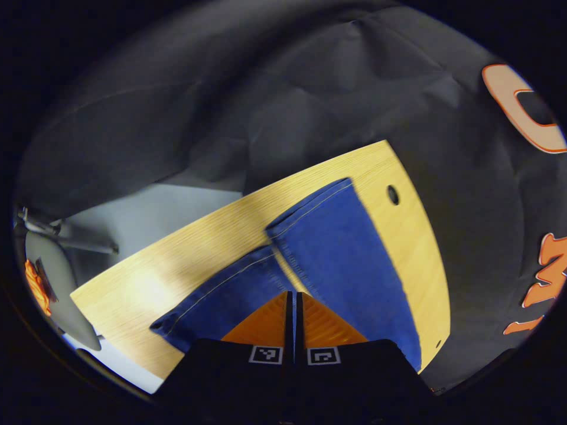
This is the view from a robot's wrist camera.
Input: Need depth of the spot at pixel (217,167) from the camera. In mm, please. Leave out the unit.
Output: 891
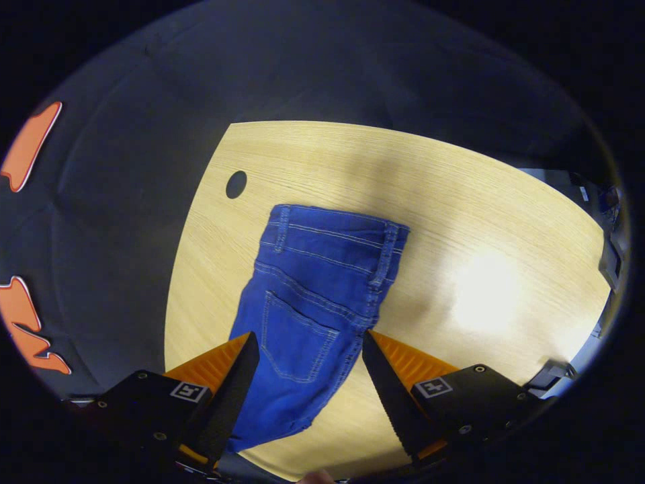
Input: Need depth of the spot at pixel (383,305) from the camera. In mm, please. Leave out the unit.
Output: 216
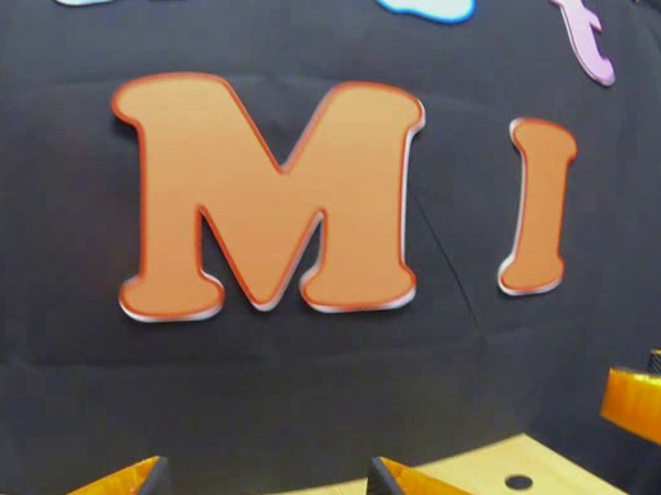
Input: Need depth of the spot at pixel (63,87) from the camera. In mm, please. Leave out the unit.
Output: 311
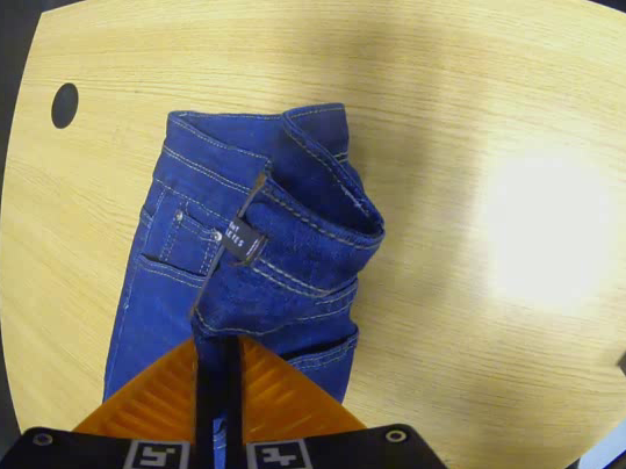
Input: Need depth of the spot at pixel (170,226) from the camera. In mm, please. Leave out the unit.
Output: 278
